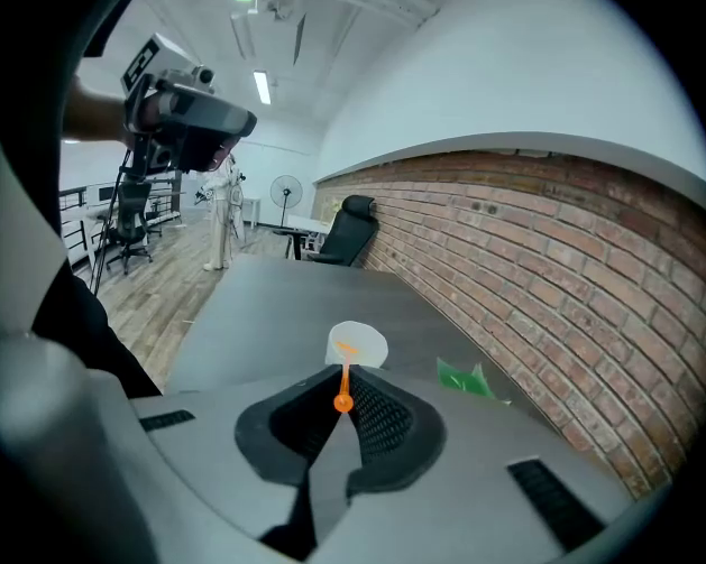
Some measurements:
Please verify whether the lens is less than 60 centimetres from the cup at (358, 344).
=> yes
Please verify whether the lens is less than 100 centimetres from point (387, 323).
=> yes
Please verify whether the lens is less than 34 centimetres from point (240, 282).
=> no
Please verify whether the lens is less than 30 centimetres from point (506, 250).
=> no
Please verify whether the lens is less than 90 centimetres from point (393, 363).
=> yes
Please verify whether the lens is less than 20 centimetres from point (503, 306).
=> no
